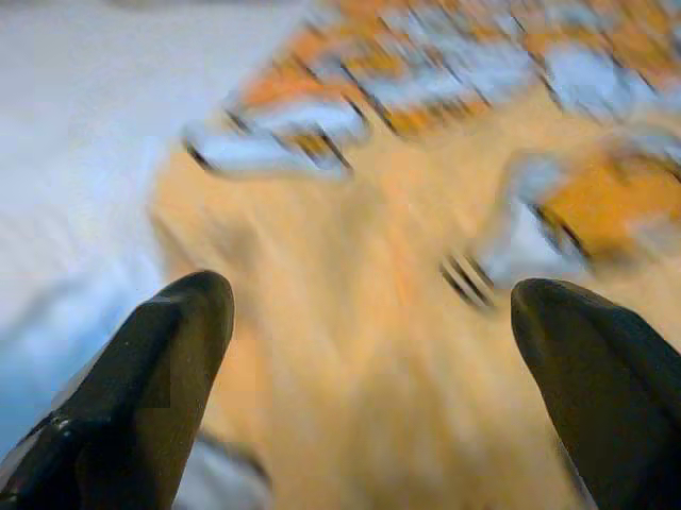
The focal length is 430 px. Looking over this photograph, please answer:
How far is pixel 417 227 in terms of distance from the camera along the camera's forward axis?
0.295 m

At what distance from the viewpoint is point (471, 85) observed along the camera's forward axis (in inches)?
19.41

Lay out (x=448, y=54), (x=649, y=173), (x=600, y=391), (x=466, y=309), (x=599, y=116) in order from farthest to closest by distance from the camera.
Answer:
(x=448, y=54)
(x=599, y=116)
(x=649, y=173)
(x=466, y=309)
(x=600, y=391)

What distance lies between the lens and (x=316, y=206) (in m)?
0.318

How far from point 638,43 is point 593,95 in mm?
228

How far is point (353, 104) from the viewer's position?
0.457 meters

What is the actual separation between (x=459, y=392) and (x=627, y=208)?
0.196 metres

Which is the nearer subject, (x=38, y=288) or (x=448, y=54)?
(x=38, y=288)

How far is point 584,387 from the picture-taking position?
7.7 cm

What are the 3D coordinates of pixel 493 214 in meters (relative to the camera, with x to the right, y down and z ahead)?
(0.107, -0.027, 0.305)

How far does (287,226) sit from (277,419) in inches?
5.08

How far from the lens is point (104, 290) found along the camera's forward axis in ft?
0.955

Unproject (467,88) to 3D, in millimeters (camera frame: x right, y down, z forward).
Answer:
(142, -184, 485)

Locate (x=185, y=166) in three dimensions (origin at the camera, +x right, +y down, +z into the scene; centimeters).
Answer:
(-13.2, -7.3, 36.9)

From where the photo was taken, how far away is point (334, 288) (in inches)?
10.38

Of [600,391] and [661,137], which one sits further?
[661,137]

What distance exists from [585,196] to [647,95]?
22.6 cm

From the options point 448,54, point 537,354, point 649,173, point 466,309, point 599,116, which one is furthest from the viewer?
point 448,54

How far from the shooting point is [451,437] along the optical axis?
22.7 centimetres

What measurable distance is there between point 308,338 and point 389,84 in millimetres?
362

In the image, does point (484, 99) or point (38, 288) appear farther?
point (484, 99)

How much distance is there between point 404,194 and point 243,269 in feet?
0.431

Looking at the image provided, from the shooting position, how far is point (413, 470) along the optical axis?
22.8 centimetres
